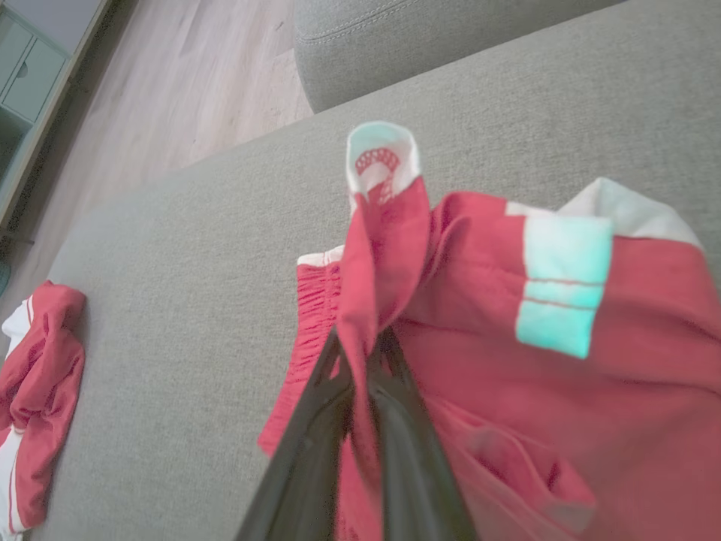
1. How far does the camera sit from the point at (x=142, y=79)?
Roughly 1677 mm
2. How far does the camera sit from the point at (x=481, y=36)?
Roughly 381 mm
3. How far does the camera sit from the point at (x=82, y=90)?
Roughly 2125 mm
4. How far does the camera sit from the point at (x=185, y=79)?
Roughly 1419 mm
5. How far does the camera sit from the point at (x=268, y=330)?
Roughly 220 mm
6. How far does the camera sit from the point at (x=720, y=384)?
Roughly 104 mm
